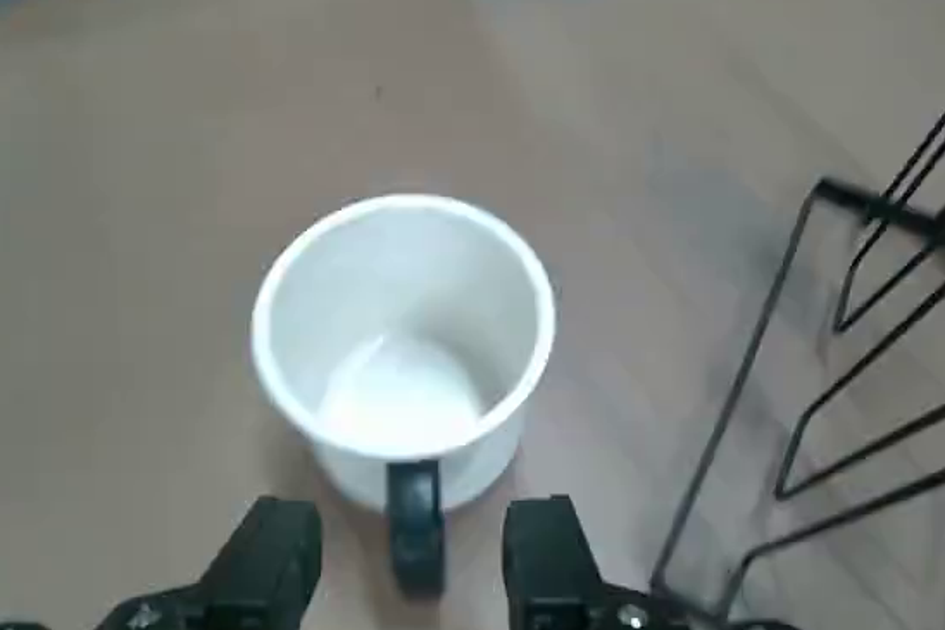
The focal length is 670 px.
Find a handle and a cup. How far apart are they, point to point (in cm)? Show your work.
Handle: pixel (414, 513), depth ~ 18.9 cm
Cup: pixel (404, 316), depth ~ 28.5 cm
Difference across the image ~ 5.6 cm
Depth difference = 28.5 - 18.9 = 9.6 cm
Straight-line distance = sqrt(difference across the image**2 + depth difference**2) = sqrt(5.6**2 + 9.6**2) = 11.1 cm
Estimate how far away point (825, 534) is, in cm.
25.7
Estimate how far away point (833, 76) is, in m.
0.39
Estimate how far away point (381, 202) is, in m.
0.23
